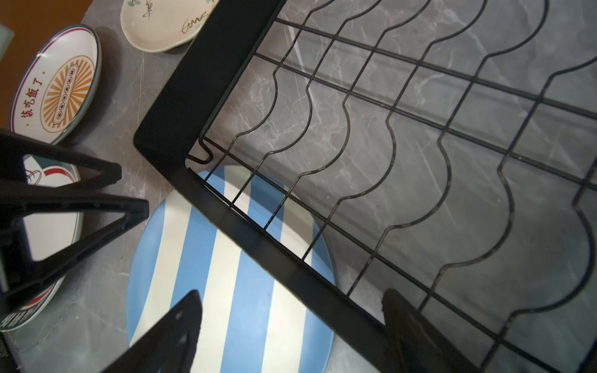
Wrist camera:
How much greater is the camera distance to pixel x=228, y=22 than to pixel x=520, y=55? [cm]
4.5 cm.
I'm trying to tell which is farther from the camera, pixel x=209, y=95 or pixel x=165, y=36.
Pixel x=165, y=36.
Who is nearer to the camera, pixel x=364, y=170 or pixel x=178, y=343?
Pixel x=178, y=343.
